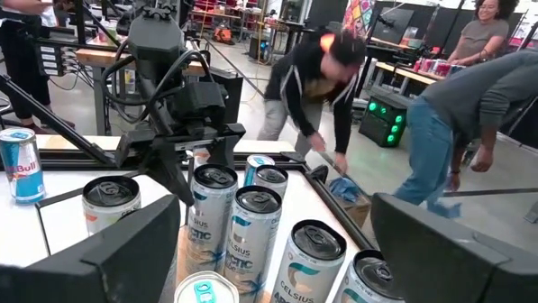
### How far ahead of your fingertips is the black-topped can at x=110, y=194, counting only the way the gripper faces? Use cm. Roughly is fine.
17 cm.

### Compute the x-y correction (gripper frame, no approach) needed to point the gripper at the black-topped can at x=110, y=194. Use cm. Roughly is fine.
15 cm to the left, then 8 cm down.

